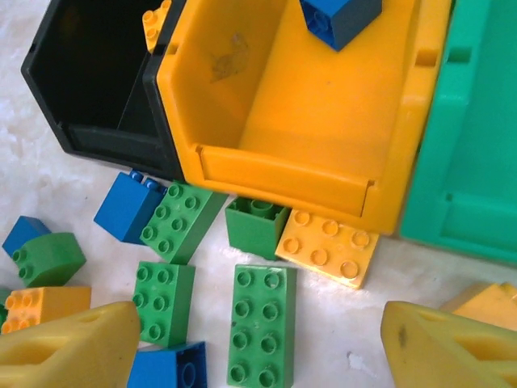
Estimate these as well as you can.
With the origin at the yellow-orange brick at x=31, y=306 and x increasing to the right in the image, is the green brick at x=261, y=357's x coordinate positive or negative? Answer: positive
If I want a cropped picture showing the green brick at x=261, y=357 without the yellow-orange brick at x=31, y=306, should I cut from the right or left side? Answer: left
